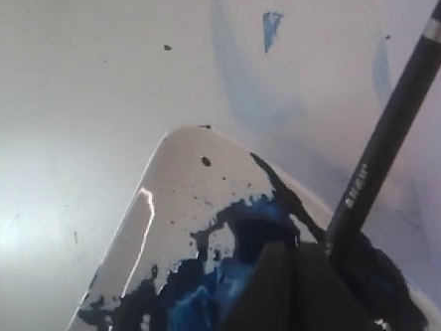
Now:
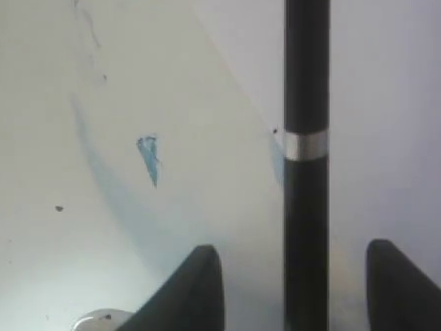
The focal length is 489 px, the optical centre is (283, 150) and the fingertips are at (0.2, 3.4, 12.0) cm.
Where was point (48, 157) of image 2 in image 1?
[173, 5]
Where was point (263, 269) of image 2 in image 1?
[339, 144]
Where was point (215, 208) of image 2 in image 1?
[311, 84]
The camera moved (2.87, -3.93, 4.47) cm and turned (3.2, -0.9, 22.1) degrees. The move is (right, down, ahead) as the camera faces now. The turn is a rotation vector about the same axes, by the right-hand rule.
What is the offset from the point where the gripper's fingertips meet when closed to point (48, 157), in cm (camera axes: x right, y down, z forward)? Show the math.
Match in image 1: (173, 5)
Lens distortion: small
Corrected for the turn = (173, 5) rotated by (-3.2, 0.9, -22.1) degrees = (142, 84)
Shift in x = 142 - 48 = 94 px
Pixels from centre = 142 - 283 = -141 px
Depth = (focal length · move right - pixels from centre · move ahead) / shift = (489 · 2.87 - (-141) · 4.47) / 94 = (1403.43 - (-630.27)) / 94 = 2033.7 / 94 = 21.6 cm
Right of the camera = (x - centre x) · depth / focal length = (48 - 283) · 21.6 / 489 = -10.4 cm
Down from the camera = (y - centre y) · depth / focal length = (157 - 150) · 21.6 / 489 = 0.3 cm
Offset = (right, down, depth) - fingertips = (-10.4, 0.3, 21.6) - (0.2, 3.4, 12.0) = (-10.6, -3.1, 9.6) cm
Between the fingers? no
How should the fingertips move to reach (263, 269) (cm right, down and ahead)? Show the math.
Match in image 1: (339, 144)
Lens distortion: small
Corrected for the turn = (339, 144) rotated by (-3.2, 0.9, -22.1) degrees = (345, 149)
Shift in y = 149 - 269 = -120 px
Pixels from centre = 149 - 150 = -1 px
Depth = (focal length · move down - pixels from centre · move ahead) / shift = (489 · (-3.93) - (-1) · 4.47) / (-120) = (-1921.77 - (-4.47)) / (-120) = -1917.3 / (-120) = 16.0 cm
Right of the camera = (x - centre x) · depth / focal length = (263 - 283) · 16.0 / 489 = -0.7 cm
Down from the camera = (y - centre y) · depth / focal length = (269 - 150) · 16.0 / 489 = 3.9 cm
Offset = (right, down, depth) - fingertips = (-0.7, 3.9, 16.0) - (0.2, 3.4, 12.0) = (-0.9, 0.5, 4.0) cm
Between the fingers? no
